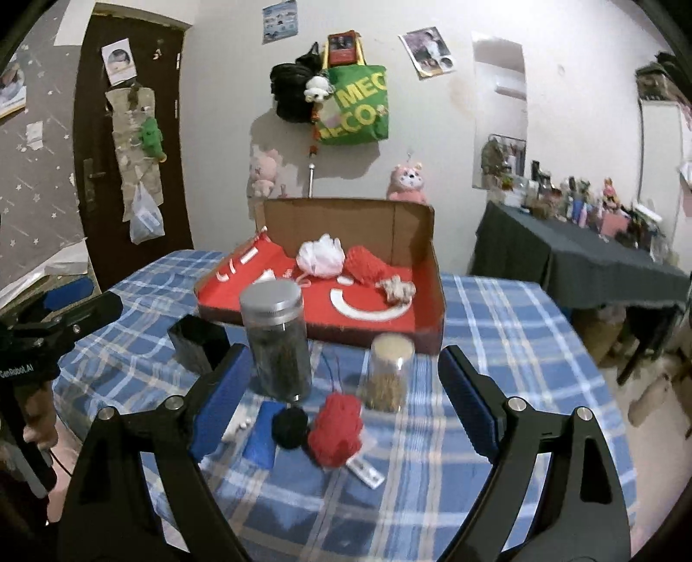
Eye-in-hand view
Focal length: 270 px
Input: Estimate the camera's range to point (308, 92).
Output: Approx. 92.5 cm
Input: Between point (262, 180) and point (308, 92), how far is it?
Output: Approx. 52.9 cm
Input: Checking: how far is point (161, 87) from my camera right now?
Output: Approx. 102.6 cm
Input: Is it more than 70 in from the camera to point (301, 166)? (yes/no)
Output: No
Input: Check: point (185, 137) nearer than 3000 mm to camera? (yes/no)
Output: Yes
